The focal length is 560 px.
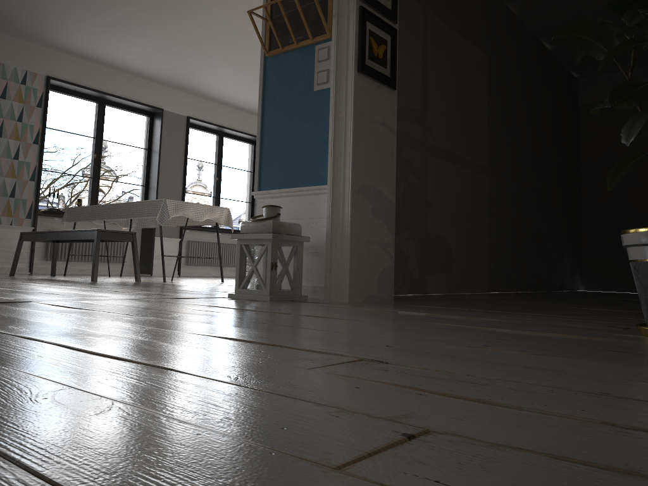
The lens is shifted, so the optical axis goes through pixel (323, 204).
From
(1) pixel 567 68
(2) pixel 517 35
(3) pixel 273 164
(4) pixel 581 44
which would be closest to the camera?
(4) pixel 581 44

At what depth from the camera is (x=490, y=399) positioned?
0.69m

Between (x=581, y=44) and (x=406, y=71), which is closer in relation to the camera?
(x=581, y=44)

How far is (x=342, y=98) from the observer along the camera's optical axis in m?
2.89

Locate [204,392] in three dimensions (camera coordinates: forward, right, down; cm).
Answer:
(68, -15, 23)

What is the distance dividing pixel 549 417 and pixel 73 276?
680 cm

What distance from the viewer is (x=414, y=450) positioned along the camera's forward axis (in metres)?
0.48

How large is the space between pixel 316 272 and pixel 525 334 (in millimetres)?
1491

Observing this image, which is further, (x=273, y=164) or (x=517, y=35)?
(x=517, y=35)

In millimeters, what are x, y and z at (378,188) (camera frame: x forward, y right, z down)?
(2991, 289, -88)

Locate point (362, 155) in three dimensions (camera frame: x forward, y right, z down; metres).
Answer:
(2.89, 0.20, -0.25)

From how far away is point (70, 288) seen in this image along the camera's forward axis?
11.1 ft

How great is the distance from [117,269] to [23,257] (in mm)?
1540

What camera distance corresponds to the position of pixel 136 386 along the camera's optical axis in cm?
70

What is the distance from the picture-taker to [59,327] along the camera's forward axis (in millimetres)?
1288

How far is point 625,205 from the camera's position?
7456 mm

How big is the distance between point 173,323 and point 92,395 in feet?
2.84

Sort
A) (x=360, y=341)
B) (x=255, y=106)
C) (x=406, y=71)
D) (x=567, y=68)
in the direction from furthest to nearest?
(x=255, y=106) → (x=567, y=68) → (x=406, y=71) → (x=360, y=341)

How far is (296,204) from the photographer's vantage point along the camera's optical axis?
305 centimetres

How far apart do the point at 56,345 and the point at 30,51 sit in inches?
295

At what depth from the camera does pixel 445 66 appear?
4687 mm

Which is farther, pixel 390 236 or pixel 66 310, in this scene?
pixel 390 236

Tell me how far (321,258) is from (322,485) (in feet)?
8.23
